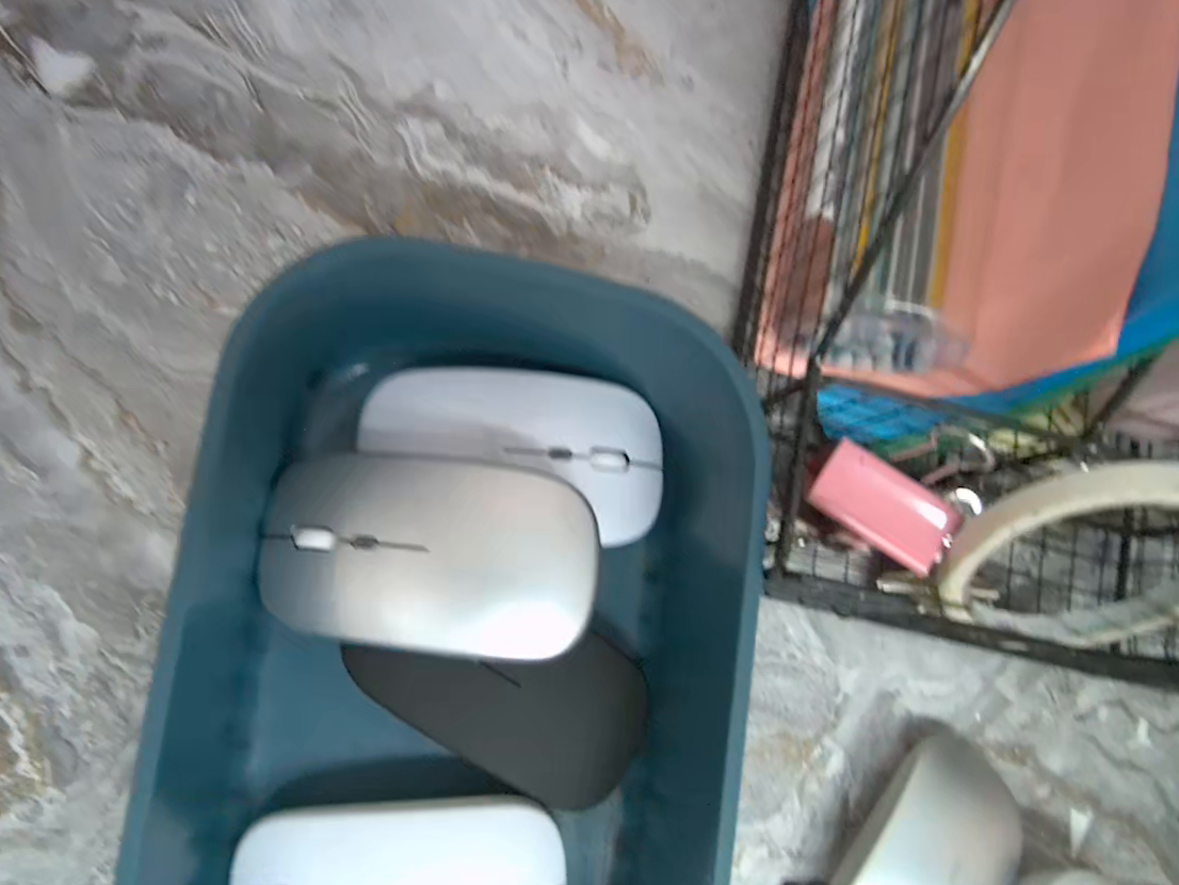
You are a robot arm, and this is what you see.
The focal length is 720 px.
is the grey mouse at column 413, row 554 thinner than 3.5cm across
no
